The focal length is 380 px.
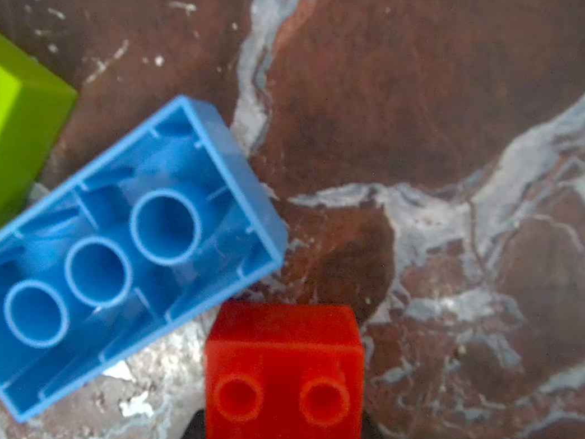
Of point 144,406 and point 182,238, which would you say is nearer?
point 182,238

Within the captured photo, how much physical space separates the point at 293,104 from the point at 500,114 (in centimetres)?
4.4

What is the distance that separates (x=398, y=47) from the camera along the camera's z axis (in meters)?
0.080

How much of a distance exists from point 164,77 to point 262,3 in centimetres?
2.6

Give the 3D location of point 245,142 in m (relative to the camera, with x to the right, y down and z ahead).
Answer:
(-0.011, -0.017, 0.086)

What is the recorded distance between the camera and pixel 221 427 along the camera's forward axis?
76 mm

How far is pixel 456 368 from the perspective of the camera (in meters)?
0.094

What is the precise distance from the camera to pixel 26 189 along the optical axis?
0.088 meters

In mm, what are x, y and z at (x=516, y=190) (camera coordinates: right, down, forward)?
(49, -6, 85)

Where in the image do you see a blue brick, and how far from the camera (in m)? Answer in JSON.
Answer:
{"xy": [106, 258], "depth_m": 0.075}

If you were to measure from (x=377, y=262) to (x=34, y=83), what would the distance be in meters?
0.081

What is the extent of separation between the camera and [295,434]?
0.250ft

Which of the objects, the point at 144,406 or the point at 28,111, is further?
the point at 144,406

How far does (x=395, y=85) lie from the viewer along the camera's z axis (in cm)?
8.2

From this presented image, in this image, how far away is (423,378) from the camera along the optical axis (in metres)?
0.095

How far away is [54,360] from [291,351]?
54 mm

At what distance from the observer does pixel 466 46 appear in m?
0.080

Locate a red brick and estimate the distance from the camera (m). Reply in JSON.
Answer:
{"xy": [283, 398], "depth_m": 0.075}
